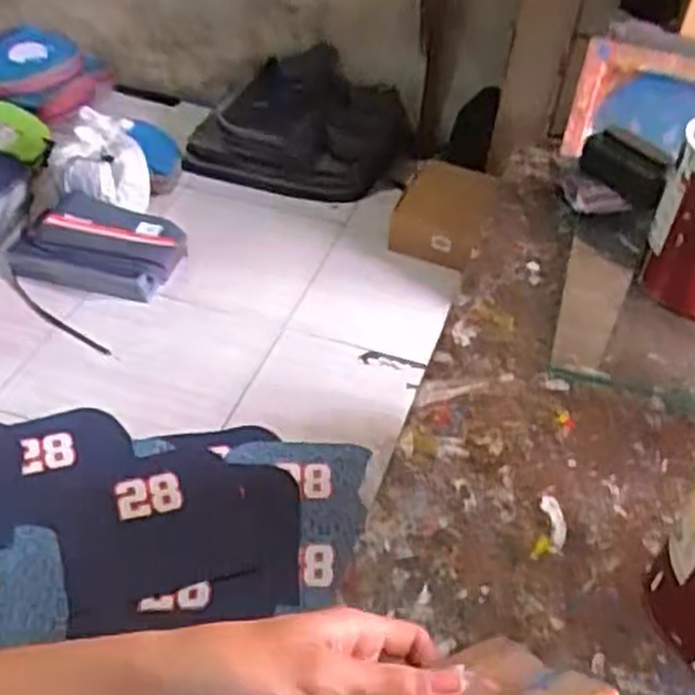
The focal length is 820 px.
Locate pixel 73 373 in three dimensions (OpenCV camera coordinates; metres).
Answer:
(-0.484, 0.049, 1.479)

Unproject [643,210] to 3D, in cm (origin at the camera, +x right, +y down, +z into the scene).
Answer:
(29.2, -13.3, 81.6)

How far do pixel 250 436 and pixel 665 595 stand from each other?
38.37 inches

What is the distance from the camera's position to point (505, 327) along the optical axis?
2.317ft

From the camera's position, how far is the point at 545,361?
2.217ft

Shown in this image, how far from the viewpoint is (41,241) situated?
1.640 m

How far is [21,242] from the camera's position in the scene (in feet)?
5.342

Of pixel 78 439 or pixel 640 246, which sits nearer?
pixel 640 246

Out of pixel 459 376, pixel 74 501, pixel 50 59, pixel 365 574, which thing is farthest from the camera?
pixel 50 59

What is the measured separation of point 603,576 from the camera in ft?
1.719

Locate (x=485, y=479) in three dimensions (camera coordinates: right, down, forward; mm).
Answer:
(99, 95, 579)

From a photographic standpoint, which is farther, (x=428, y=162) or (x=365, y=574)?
(x=428, y=162)

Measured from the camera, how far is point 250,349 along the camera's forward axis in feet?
5.037

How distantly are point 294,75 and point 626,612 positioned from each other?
4.915 feet

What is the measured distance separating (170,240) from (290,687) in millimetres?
1382

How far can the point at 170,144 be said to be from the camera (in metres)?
1.926

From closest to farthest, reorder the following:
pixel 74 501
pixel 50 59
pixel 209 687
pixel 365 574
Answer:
pixel 209 687 < pixel 365 574 < pixel 74 501 < pixel 50 59

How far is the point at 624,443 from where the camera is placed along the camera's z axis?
0.615m

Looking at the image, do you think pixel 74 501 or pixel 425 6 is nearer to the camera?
pixel 74 501

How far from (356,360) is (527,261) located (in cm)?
79.5

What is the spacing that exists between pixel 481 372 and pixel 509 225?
230mm

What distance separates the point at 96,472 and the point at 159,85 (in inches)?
52.62

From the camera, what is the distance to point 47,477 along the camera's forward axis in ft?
4.244
